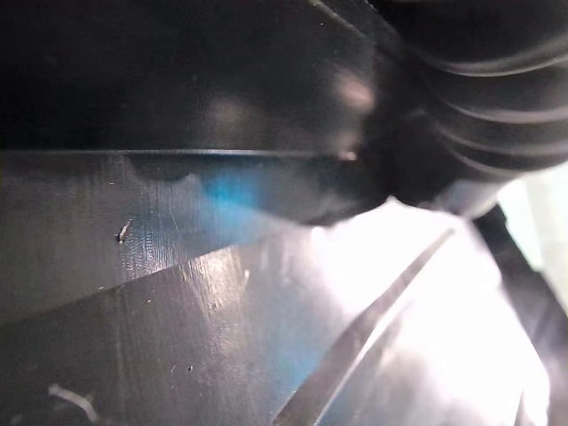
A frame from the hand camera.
Input: Let me know the depth of the spot at <12, 215>. (in m)
Output: 0.04 metres.
Input: distance the spot at <43, 253> and the spot at <59, 189>
(in m)
Output: 0.01 metres.
Input: For this image, determine the depth of the spot at <131, 41>. (in m)
Output: 0.03 metres.
Input: Depth estimate for the spot at <59, 189>, please. (in m)
Output: 0.04 metres.
Input: Let me check the distance from the spot at <177, 180> to the spot at <131, 41>. (in m)
Output: 0.03 metres.
Input: What's the z-distance of the spot at <43, 253> from the camera in m?
Output: 0.04 metres.
Input: Tell me the distance between the spot at <496, 46> and the spot at <3, 211>. (in m)
Output: 0.08 metres.
